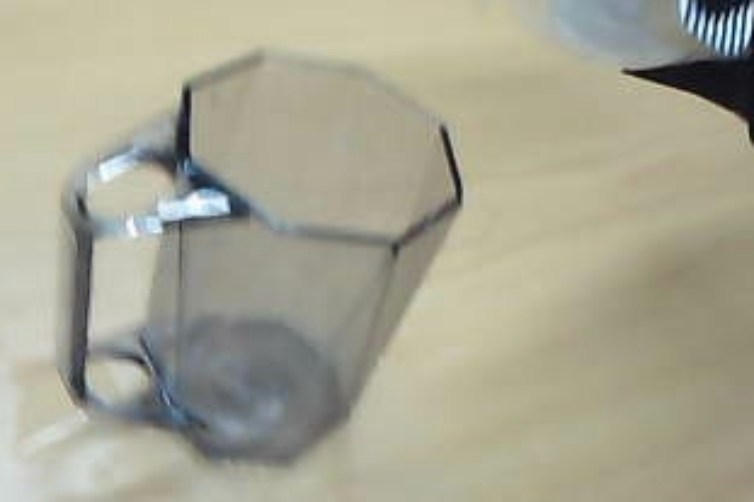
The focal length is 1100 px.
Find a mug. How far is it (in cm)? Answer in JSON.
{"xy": [299, 231], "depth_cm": 26.9}
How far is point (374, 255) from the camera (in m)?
0.278
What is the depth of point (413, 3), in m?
0.596
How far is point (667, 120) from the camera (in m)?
0.585
